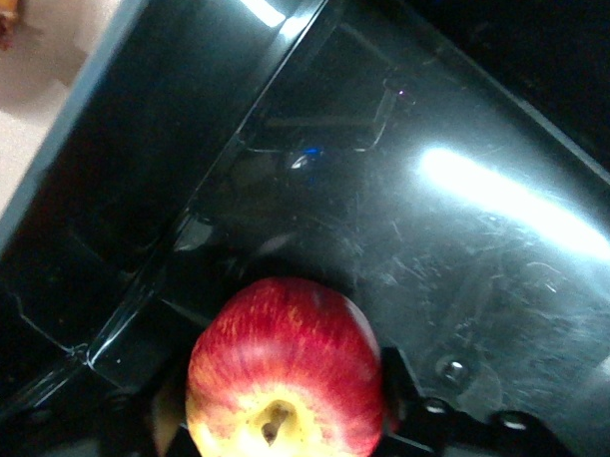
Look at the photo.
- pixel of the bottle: not found
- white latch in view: no
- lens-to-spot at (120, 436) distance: 9.2 centimeters
